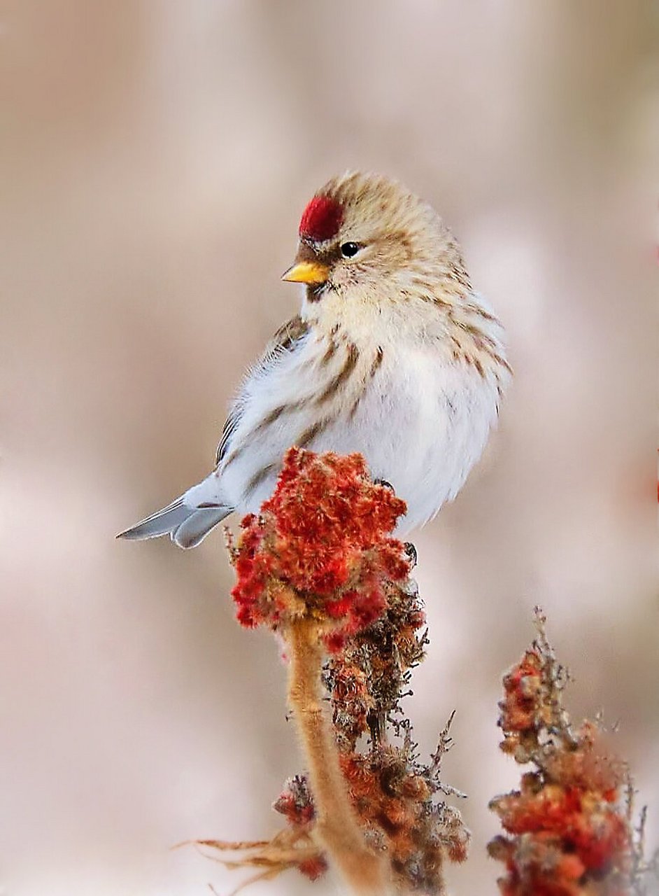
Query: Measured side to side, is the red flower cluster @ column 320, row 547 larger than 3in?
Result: no
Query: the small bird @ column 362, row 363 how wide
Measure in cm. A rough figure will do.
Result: 7cm
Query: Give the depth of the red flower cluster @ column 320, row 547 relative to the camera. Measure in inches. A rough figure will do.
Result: 13in
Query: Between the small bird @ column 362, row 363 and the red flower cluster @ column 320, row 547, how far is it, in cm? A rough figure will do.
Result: 5cm
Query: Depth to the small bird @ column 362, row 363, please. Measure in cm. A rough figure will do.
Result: 35cm
